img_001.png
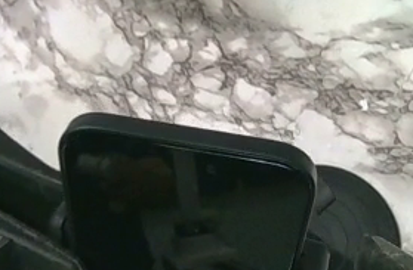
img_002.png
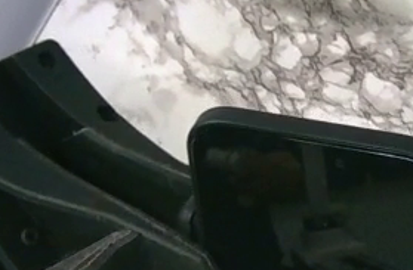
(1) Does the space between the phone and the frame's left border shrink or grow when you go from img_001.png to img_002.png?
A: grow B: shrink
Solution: A
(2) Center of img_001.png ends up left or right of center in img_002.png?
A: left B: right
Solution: B
